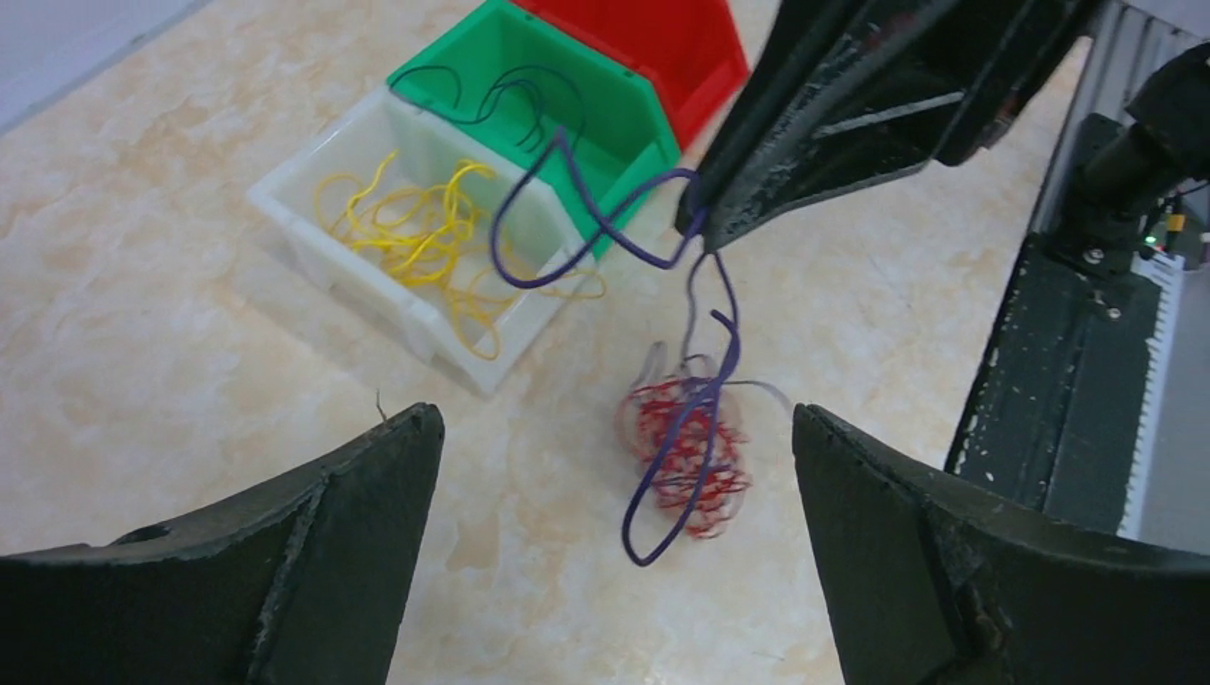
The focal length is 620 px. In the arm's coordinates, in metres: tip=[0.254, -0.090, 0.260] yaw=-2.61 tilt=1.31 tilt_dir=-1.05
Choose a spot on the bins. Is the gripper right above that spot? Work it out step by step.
Bins: at (357, 278)
Where the gripper would land: (593, 552)
Error right in the image ≈ -0.142 m
Error up in the image ≈ 0.138 m
Image right, in the arm's axes = (cos(yaw), sin(yaw)) = (cos(-2.61), sin(-2.61)) = (-0.862, -0.507)
Image up, in the arm's axes = (-sin(yaw), cos(yaw)) = (0.507, -0.862)
Move = error right × image right + error up × image up = -0.142 × (-0.862, -0.507) + 0.138 × (0.507, -0.862) = (0.192, -0.047) m
New position = tip + move = (0.254, -0.090) + (0.192, -0.047) = (0.446, -0.137) m
Length of the move = √(0.192² + (-0.047)²) = 0.198 m
Lined up (within 0.02 m)? 0.198 ≥ 0.02, so no
